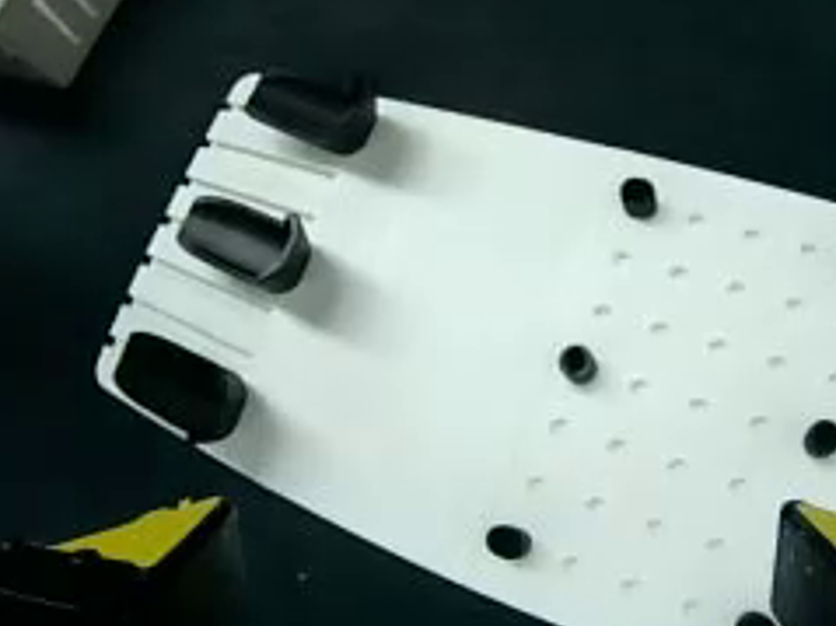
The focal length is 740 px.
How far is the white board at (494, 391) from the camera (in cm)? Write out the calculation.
Physical size ≈ 16.0 cm
Opposite edges: (430, 574), (582, 142)
Size in pixels = √((582 - 430)² + (574 - 142)²) = 458 px
Depth = focal length · physical size / size in pixels = 740 · 16.0 / 458 = 25.9 cm
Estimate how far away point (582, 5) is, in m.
0.30
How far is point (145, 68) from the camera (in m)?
0.37
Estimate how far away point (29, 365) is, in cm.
31.0
